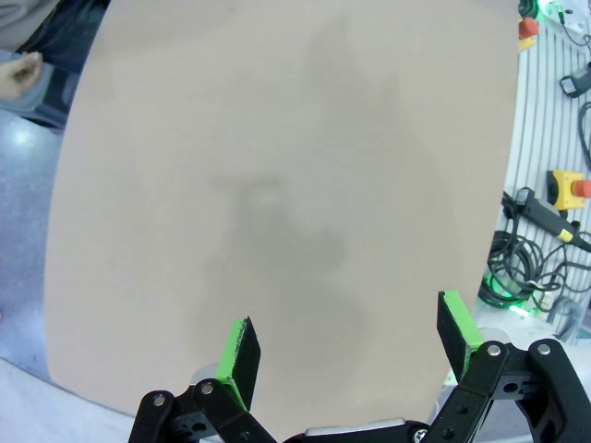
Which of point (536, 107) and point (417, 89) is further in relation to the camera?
point (536, 107)

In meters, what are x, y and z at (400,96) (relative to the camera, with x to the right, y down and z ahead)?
(0.128, -0.165, 0.387)

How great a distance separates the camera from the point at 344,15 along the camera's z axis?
0.369m

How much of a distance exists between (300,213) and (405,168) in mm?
143

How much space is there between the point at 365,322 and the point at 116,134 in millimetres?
395

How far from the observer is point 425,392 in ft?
1.453

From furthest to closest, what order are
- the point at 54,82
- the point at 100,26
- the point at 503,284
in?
1. the point at 54,82
2. the point at 503,284
3. the point at 100,26

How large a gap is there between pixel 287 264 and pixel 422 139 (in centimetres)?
23.0

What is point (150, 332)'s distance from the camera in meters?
0.392

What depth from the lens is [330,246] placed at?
40.1cm

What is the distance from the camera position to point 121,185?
36.9 cm

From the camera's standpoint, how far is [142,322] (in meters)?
0.390

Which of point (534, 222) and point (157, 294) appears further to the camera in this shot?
point (534, 222)

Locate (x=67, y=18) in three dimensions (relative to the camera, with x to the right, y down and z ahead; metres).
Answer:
(-0.422, -0.382, 0.421)

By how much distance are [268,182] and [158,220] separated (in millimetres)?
140

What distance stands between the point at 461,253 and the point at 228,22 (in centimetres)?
42.7

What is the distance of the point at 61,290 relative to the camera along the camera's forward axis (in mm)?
375

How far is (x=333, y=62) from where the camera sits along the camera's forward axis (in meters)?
0.376

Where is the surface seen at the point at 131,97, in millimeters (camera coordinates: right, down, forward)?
(-206, -161, 358)

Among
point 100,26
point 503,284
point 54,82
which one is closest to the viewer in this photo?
point 100,26

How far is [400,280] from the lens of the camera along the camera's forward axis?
415 millimetres

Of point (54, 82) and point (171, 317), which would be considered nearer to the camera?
point (171, 317)

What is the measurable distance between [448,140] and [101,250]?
470 millimetres
